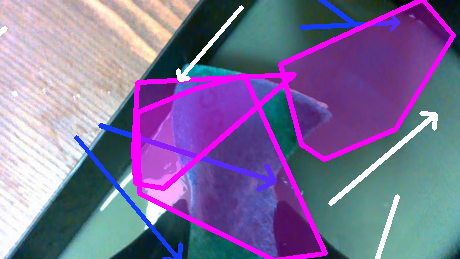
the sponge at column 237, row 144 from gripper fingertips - 2.8 cm
